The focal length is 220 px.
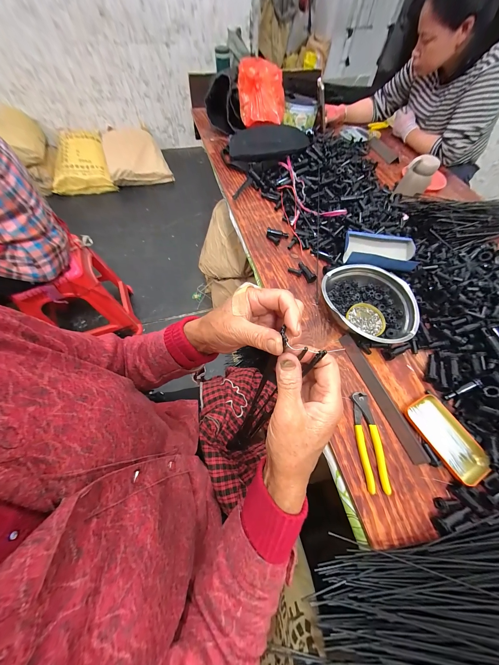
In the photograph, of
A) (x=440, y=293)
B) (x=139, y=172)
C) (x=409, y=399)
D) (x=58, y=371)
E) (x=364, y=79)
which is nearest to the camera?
(x=58, y=371)

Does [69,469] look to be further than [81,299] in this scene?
No

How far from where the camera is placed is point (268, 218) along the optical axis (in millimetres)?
712

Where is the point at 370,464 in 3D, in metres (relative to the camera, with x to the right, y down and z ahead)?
(0.218, 0.237, 0.390)

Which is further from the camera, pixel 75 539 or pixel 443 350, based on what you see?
pixel 443 350

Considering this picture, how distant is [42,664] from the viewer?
4.46 inches

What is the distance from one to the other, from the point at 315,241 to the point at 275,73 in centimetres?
87.5

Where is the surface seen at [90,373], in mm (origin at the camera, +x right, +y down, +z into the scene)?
(-167, 43, 229)

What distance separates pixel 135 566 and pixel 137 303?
1.597 m

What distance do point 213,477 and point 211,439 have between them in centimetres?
7.3

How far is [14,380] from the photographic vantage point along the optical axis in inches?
6.48

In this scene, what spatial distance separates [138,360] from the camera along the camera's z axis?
325 millimetres

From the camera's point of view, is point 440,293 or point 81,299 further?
point 81,299

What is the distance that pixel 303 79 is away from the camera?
120.5 centimetres

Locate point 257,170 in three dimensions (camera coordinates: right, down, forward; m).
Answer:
(0.031, -0.601, 0.807)

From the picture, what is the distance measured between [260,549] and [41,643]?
157 mm

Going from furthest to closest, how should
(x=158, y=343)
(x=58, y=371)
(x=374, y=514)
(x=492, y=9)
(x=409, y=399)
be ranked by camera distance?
(x=492, y=9)
(x=409, y=399)
(x=374, y=514)
(x=158, y=343)
(x=58, y=371)

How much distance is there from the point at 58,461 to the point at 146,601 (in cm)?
12.3

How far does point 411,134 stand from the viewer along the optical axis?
1.057m

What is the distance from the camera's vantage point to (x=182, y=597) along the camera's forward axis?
207mm

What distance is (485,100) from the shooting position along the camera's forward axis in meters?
0.866

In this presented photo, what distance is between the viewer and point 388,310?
51.5 centimetres

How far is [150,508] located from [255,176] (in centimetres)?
92.8
